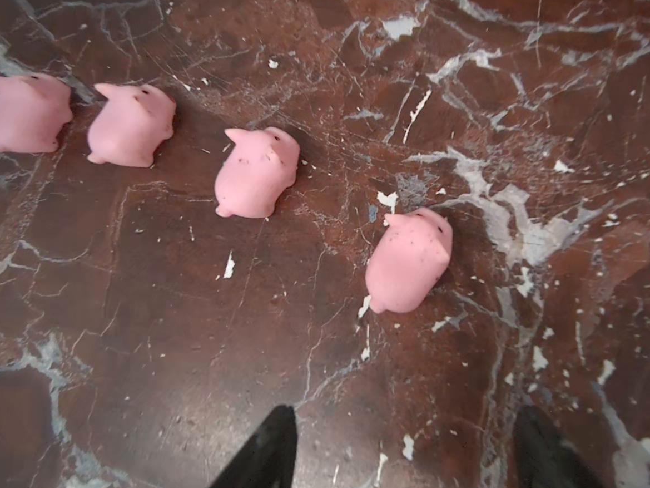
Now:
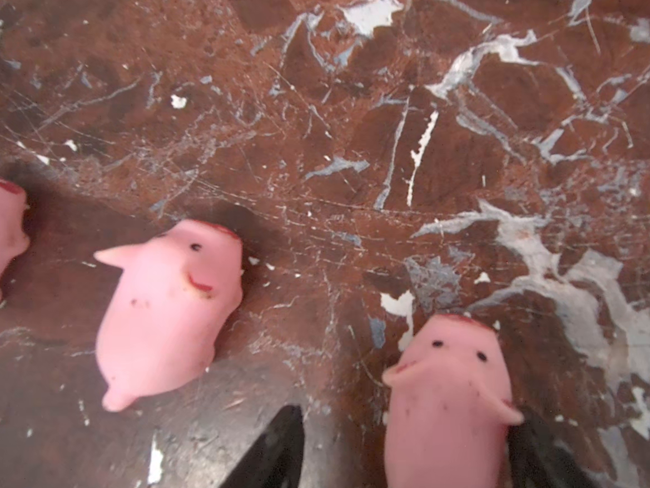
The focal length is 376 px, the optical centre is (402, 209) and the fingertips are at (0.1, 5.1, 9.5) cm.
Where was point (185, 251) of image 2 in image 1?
[272, 138]
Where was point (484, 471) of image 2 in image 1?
[424, 284]
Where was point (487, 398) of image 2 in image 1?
[436, 245]
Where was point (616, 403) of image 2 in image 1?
[510, 274]
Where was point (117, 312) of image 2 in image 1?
[230, 164]
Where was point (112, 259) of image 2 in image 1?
[230, 135]
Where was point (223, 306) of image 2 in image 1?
[287, 175]
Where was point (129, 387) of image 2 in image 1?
[231, 205]
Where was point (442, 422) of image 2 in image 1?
[407, 250]
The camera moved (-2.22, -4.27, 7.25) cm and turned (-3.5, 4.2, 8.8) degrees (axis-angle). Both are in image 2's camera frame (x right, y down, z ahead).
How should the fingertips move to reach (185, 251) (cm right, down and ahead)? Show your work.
Match in image 1: (272, 138)
Lens distortion: small, but non-square pixels can throw off triangulation
Depth ≈ 10.4 cm
Right of the camera = (x - centre x) × depth / focal length = (185 - 402) × 10.4 / 376 = -6.0 cm
Down from the camera = (y - centre y) × depth / focal length = (251 - 209) × 10.4 / 376 = 1.2 cm
Offset = (right, down, depth) - fingertips = (-6.0, 1.2, 10.4) - (0.1, 5.1, 9.5) = (-6.1, -3.9, 0.9) cm
Is that point where the fingertips would close? no
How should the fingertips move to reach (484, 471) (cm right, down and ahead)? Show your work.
Match in image 1: (424, 284)
Lens distortion: small
With the camera's turn undone = (424, 284) rotated by (3.5, -4.2, -8.8) degrees = (406, 258)
Shift in y = 258 - 471 = -213 px
Pixels from centre = 258 - 209 = 49 px
Depth = (focal length × move down - pixels from centre × move ahead) / shift = (376 × (-4.27) - 49 × 7.25) / (-213) = (-1605.52 - 355.25) / (-213) = -1960.77 / (-213) = 9.2 cm
Right of the camera ≈ 2.0 cm
Down from the camera ≈ 6.0 cm
Offset = (right, down, depth) - fingertips = (2.0, 6.0, 9.2) - (0.1, 5.1, 9.5) = (1.9, 0.9, -0.3) cm
Is that point where the fingertips would close? yes
